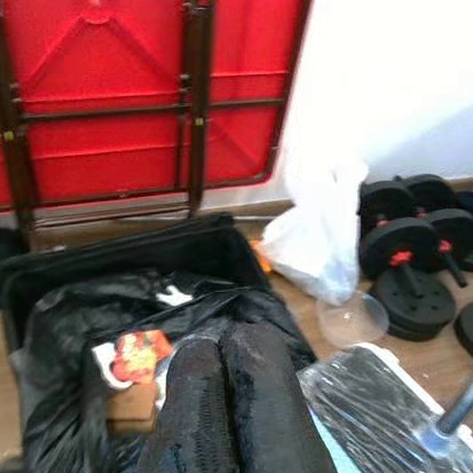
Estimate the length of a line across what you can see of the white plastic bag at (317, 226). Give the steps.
Physical size ≈ 33.4 cm
Edge pixels: (302, 289), (334, 161)
Apparent size = sqrt((334 - 302)^2 + (289 - 161)^2) = 132 px
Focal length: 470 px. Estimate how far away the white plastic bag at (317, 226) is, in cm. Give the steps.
Depth = focal length * physical size / apparent size = 470 * 33.4 / 132 = 118.9 cm
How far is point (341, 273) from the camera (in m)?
1.150
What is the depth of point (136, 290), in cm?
86.9
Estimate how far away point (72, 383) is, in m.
0.750
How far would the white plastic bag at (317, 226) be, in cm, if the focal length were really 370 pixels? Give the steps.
Depth = focal length * physical size / apparent size = 370 * 33.4 / 132 = 93.6 cm
